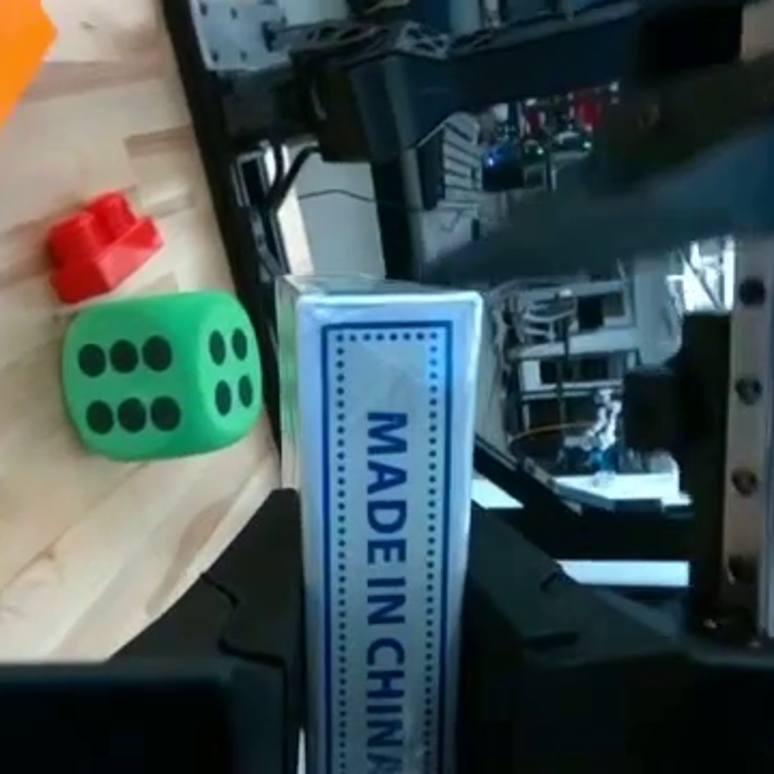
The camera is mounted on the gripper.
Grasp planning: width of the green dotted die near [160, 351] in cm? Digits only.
10.2

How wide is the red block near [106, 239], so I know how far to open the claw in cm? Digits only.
4.0

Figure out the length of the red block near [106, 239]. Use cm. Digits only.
6.2

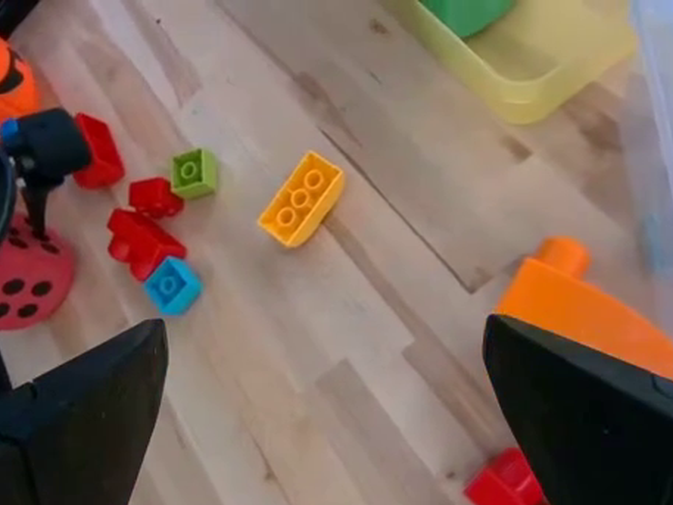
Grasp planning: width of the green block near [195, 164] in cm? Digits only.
3.6

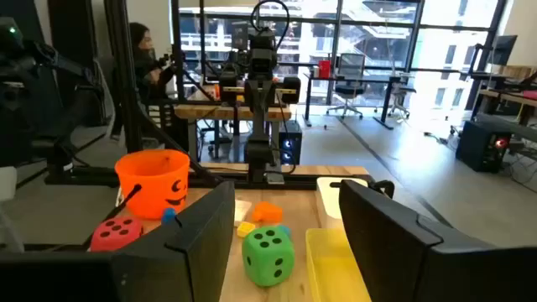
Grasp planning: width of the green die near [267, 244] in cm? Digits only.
9.6

